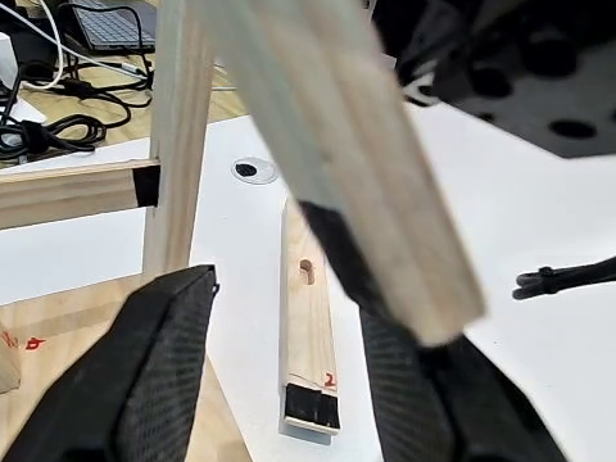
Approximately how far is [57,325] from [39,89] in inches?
17.85

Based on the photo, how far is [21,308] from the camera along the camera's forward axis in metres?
0.246

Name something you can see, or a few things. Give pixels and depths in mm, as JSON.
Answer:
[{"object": "crossbar", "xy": [21, 198], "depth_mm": 178}, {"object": "small black disc", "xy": [249, 168], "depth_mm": 480}]

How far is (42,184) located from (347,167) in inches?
6.93

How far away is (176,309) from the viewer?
7.3 cm

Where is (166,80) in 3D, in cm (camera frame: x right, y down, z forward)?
(-6.7, -7.1, 18.8)

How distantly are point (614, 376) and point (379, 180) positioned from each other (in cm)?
38.6

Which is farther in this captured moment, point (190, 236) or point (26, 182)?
point (190, 236)

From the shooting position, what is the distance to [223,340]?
0.285 meters

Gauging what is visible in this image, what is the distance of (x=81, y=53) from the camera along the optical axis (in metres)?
0.672

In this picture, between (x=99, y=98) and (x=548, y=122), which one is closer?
(x=548, y=122)

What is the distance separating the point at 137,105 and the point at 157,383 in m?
0.587

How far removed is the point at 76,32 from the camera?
26.76 inches

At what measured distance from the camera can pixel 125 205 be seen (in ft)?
0.672

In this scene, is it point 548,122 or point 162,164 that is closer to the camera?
point 548,122

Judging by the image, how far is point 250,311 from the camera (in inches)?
12.30

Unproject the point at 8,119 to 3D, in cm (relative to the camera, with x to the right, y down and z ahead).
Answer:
(-32.8, -12.1, 42.2)

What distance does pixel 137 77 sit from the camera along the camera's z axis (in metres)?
0.637
